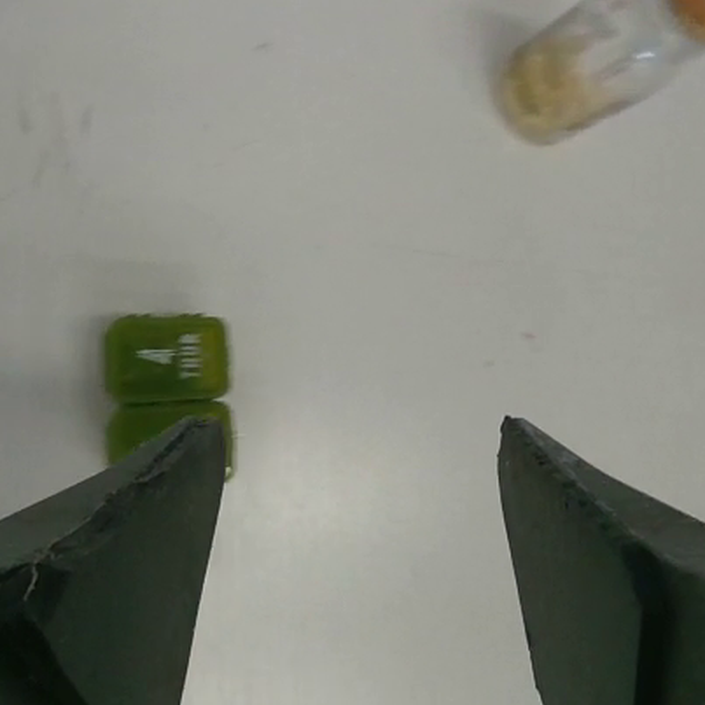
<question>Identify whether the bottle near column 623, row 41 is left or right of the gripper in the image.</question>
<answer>For the bottle near column 623, row 41, it's right.</answer>
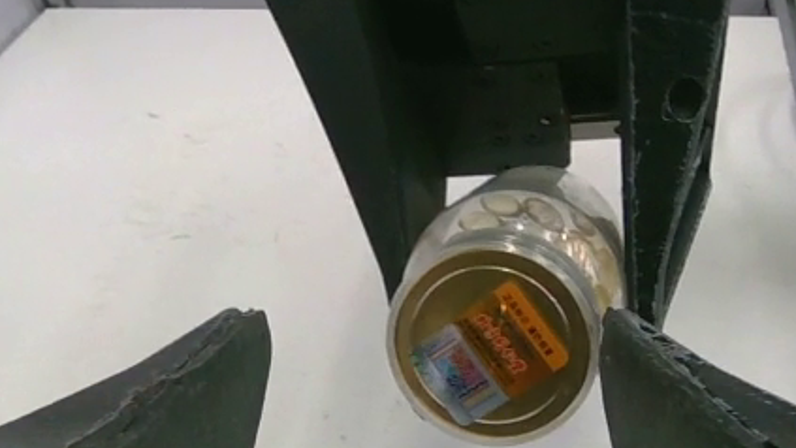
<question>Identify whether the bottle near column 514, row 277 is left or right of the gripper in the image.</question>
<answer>For the bottle near column 514, row 277, it's right.</answer>
